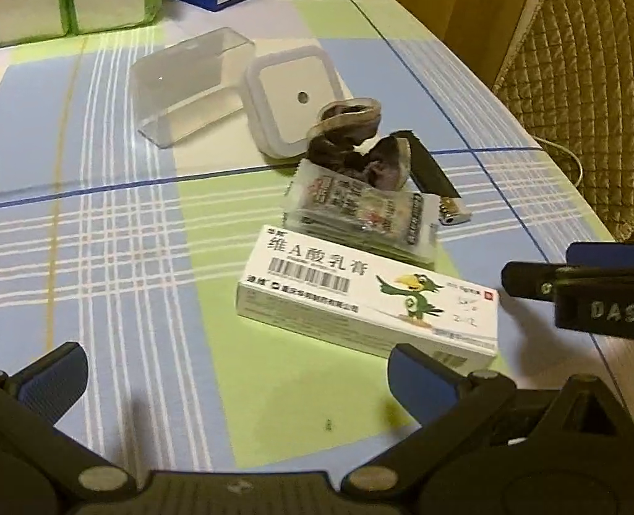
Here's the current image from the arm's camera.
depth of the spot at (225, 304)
Approx. 22.6 cm.
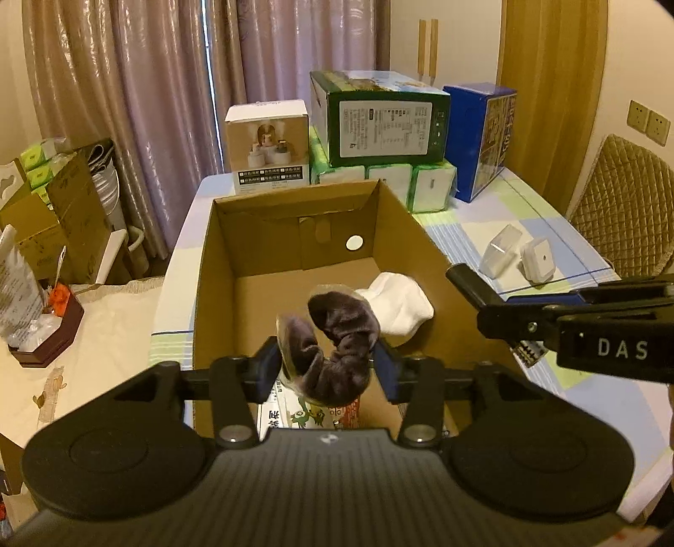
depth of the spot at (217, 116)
Approx. 127.8 cm.
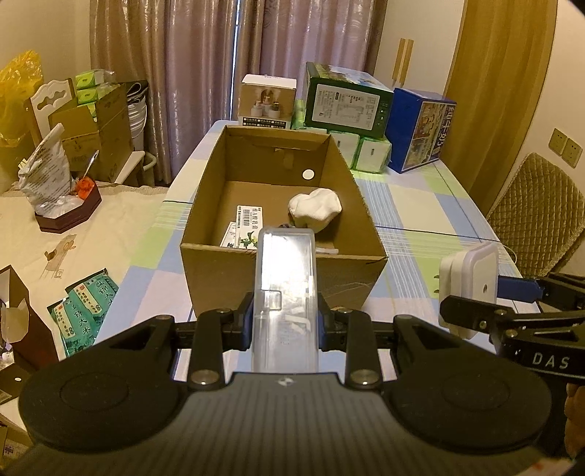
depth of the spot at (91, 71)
Approx. 93.2 cm.
